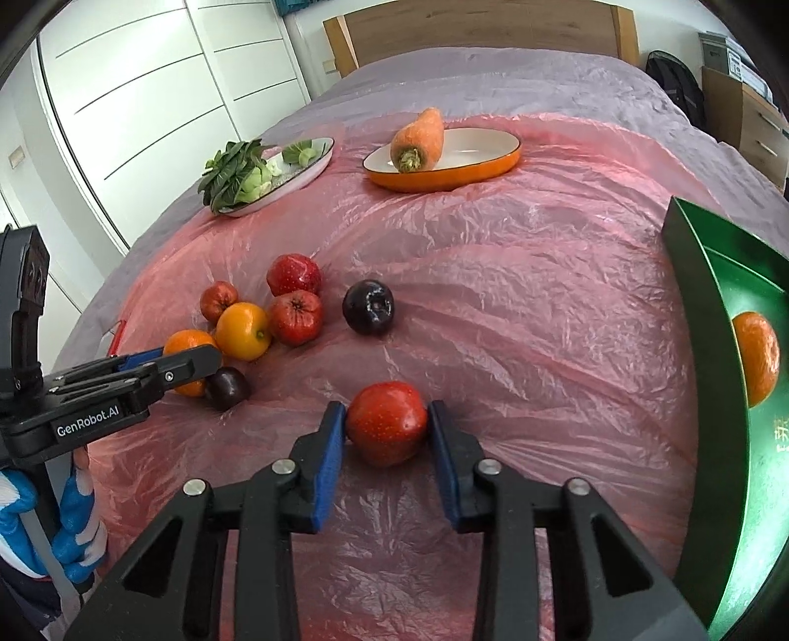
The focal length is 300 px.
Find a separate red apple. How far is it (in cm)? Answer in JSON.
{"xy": [387, 424], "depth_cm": 10.0}
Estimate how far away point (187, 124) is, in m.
0.771
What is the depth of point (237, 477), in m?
0.117
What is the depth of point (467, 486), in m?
0.069
